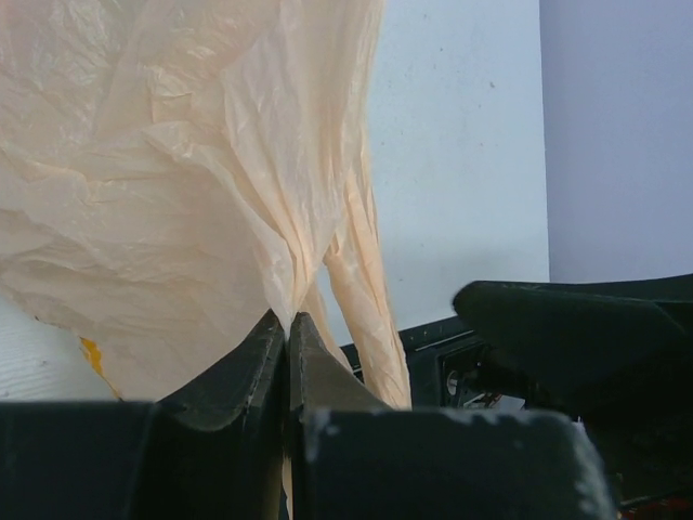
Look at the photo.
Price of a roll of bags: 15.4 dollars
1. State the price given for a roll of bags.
15.4 dollars
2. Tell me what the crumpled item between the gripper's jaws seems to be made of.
It seems to be made of thin, slightly see-through plastic.
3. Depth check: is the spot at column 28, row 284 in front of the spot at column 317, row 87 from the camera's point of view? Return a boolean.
false
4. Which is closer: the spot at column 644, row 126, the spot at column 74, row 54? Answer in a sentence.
The spot at column 644, row 126 and the spot at column 74, row 54 differ in depth, and the closer of them is the spot at column 74, row 54.
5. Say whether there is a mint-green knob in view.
No, there isn't.
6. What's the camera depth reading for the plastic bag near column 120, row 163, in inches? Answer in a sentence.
From the lens, the plastic bag near column 120, row 163 is about 9.3 inches away.
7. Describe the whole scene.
A dark gripper is pinching a crumpled, pale peach plastic bag over a white surface. A bit of yellow-orange shows at the bag's lower left edge, and there are dark objects at the lower right. A plain pale lavender-grey area fills the upper right.
